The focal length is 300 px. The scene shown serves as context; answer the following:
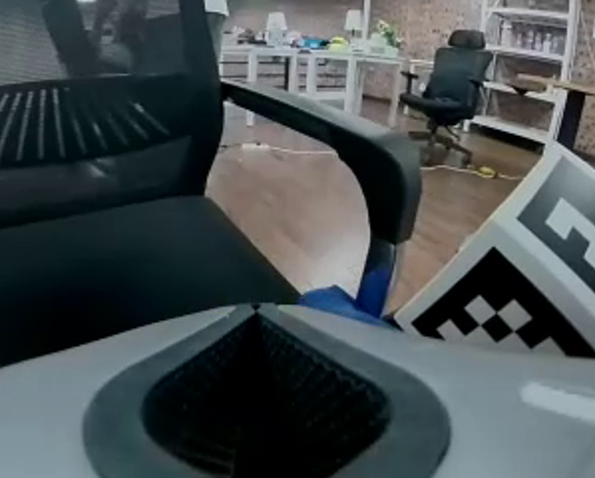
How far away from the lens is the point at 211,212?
1.617ft

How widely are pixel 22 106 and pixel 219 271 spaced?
0.357 m

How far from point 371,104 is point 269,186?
3.370 meters

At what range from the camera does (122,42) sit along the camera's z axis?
321 millimetres

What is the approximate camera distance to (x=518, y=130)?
2.860 m

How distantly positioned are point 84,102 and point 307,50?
9.110 ft

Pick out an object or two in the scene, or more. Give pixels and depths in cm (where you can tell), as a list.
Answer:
- mesh backrest [52,62]
- chair seat [70,269]: 33.2 cm
- cloth [345,301]: 28.8 cm

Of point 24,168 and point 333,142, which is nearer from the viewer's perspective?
point 333,142

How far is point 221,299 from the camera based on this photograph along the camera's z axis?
0.355 meters

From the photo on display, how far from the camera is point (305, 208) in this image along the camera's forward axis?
148.0 centimetres

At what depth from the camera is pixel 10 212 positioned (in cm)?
33.9

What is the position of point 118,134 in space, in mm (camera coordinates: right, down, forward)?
(-261, -144, 370)

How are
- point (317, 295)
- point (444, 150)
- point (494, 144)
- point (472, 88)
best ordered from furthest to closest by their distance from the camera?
1. point (494, 144)
2. point (444, 150)
3. point (472, 88)
4. point (317, 295)

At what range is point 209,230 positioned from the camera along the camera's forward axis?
0.453 meters

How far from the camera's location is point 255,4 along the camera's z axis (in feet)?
15.451

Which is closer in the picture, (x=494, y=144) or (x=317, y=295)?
(x=317, y=295)

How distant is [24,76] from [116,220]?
0.258 m

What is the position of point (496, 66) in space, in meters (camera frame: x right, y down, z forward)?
(2.581, -1.962, 3.075)
